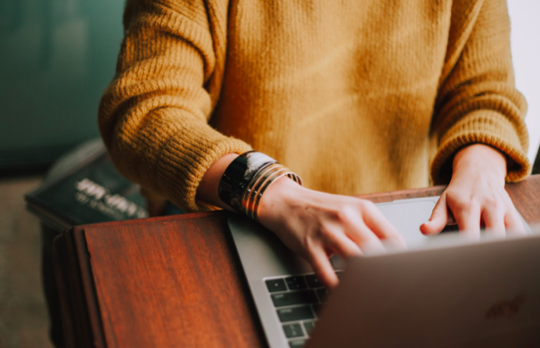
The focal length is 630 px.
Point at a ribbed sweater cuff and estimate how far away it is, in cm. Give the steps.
Pixel: (482, 135)
Endpoints: (438, 148), (526, 142)
Apparent size = √((526 - 438)² + (148 - 142)²) = 88 px
Actual size ≈ 9.8 cm
Depth = focal length × actual size / apparent size = 630 × 9.8 / 88 = 70.2 cm
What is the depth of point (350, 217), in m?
0.54
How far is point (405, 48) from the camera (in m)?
0.77
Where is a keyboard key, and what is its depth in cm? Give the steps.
Pixel: (294, 298)
Endpoints: (272, 300), (316, 296)
Apparent size = √((316 - 272)² + (300 - 296)²) = 44 px
Actual size ≈ 3.6 cm
Depth = focal length × actual size / apparent size = 630 × 3.6 / 44 = 51.5 cm
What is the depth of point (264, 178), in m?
0.58
